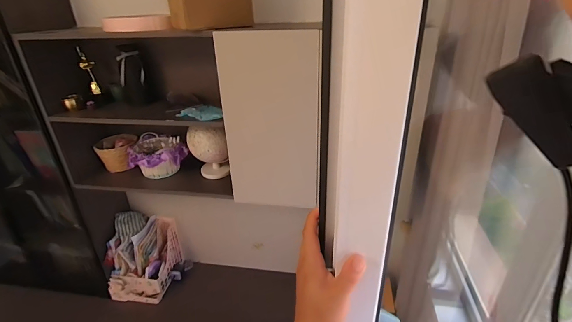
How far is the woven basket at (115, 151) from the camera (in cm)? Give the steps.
Edge pixels: (92, 147), (137, 137)
True span ≈ 20.4 cm
Span in pixels = sqrt((137 - 92)^2 + (147 - 137)^2) = 46 px
Focal length ≈ 310 px
Distance from the camera = focal length * true span / span in pixels = 310 * 20.4 / 46 = 137.5 cm
